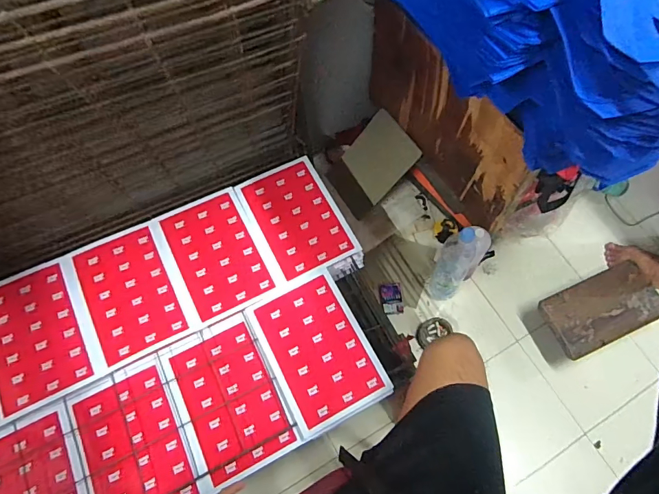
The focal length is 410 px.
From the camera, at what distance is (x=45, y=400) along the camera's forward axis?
915 millimetres

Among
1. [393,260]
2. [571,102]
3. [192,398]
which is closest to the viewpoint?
[571,102]

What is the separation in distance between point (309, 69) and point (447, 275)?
70.3 cm

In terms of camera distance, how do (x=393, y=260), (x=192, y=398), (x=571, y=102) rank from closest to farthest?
1. (x=571, y=102)
2. (x=192, y=398)
3. (x=393, y=260)

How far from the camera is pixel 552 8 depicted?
14.64 inches

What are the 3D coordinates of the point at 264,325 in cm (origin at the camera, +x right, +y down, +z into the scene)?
(-14.3, 18.2, 94.5)

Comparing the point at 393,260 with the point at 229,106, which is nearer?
the point at 229,106

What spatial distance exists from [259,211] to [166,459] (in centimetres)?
59.3

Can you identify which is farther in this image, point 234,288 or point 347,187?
point 347,187

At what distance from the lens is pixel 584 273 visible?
1201 millimetres

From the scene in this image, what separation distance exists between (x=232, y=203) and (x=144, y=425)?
0.55 m

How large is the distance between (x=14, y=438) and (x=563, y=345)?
131.0cm

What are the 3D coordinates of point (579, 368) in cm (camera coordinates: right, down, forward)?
(68.5, 33.2, 101.7)

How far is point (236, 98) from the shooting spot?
0.92m

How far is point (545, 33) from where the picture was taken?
0.39 m

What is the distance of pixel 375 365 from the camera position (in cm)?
86.6

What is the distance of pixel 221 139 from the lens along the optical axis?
3.243 feet

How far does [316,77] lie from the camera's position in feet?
4.08

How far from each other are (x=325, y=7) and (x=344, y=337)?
0.84 metres

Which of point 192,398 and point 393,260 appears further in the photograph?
point 393,260

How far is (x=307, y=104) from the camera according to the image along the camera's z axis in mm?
1300

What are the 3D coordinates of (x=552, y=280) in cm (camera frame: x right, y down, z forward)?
(71.1, 10.7, 121.9)

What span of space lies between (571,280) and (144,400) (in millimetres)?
1224
